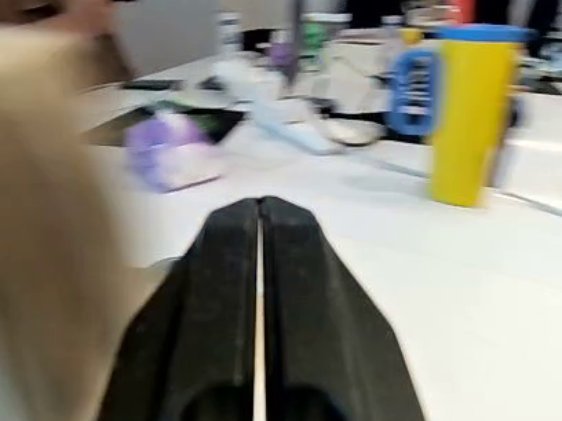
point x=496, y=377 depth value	12.1 inches
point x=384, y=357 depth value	2.5 inches
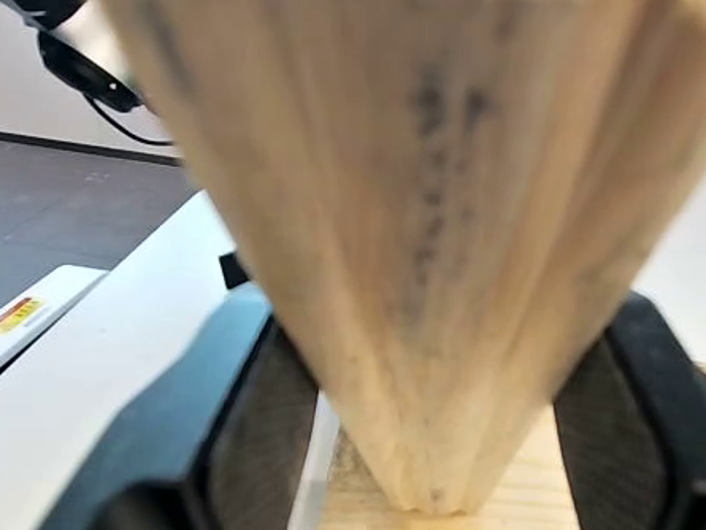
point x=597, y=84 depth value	1.9 inches
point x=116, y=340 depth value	13.1 inches
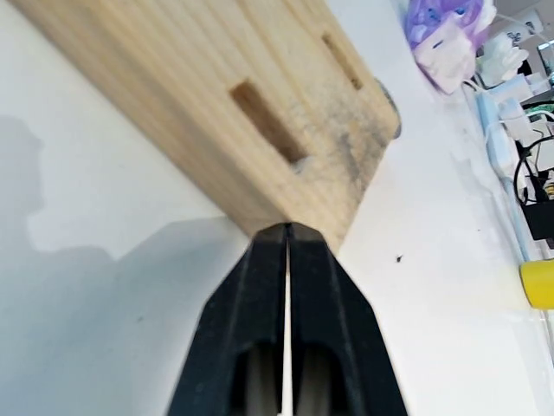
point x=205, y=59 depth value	3.4 inches
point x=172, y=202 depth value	3.7 inches
